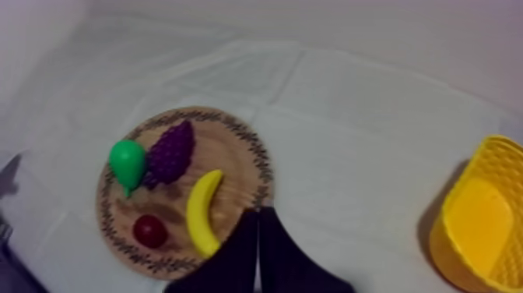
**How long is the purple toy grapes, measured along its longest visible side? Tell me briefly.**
About 126 mm, I think.

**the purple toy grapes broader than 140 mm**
Nope

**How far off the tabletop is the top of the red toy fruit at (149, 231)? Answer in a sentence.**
It reaches 44 mm.

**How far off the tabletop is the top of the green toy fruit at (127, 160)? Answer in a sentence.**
It reaches 58 mm.

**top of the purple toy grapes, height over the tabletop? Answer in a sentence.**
It reaches 53 mm.

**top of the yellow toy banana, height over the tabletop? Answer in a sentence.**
It reaches 40 mm.

